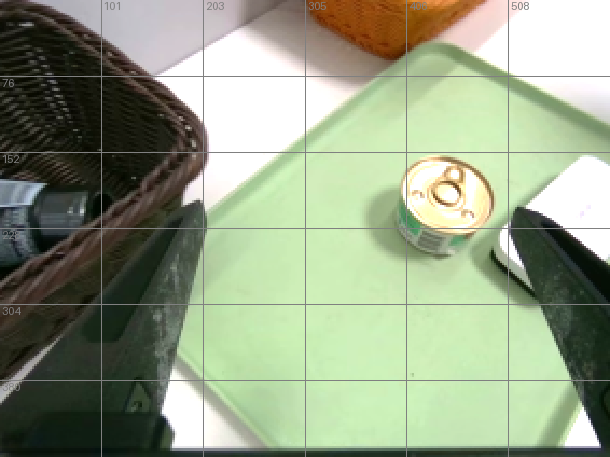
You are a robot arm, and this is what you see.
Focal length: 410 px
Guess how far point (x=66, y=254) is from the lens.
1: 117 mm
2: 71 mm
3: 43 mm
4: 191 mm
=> 4
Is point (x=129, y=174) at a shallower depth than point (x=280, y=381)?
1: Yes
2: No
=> 2
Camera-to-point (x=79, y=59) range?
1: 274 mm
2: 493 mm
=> 1
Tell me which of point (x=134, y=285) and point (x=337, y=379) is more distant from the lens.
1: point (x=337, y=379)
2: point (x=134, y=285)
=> 1
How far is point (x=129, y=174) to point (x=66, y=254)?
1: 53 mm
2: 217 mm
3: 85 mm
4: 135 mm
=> 4
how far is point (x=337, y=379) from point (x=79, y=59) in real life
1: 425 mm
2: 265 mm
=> 2
